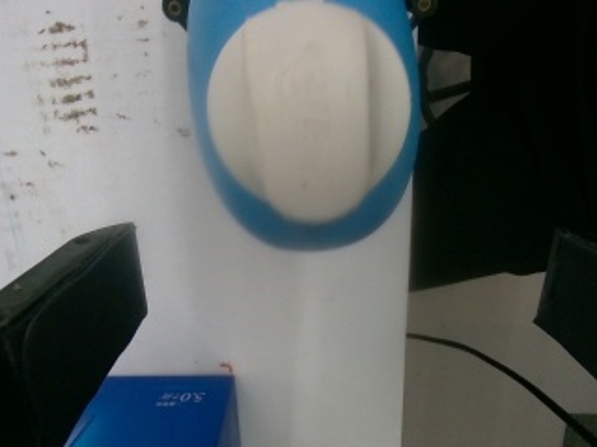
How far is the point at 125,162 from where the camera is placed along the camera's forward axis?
29.0cm

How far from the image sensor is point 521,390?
1.078 metres

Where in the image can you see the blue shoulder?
[217,172]

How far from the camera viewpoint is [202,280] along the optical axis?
1.021 ft

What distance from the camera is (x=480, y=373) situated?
41.82 inches

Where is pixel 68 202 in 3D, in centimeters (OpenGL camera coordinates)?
(-16.9, 1.6, -29.6)

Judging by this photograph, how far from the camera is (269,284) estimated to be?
312 millimetres

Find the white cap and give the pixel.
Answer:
(310, 116)

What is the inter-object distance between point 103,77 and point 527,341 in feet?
3.724

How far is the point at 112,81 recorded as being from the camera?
0.277 metres

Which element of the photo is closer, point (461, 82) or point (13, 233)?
point (13, 233)

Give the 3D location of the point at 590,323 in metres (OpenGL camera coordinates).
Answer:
(0.057, -0.019, -0.078)

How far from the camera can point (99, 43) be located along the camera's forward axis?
0.271 meters

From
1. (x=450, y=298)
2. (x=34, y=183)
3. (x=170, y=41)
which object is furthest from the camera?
(x=450, y=298)

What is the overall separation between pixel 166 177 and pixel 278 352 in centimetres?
16.2

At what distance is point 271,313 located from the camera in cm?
31.8

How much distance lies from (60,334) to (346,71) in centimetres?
7.5

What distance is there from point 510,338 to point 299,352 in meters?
0.921
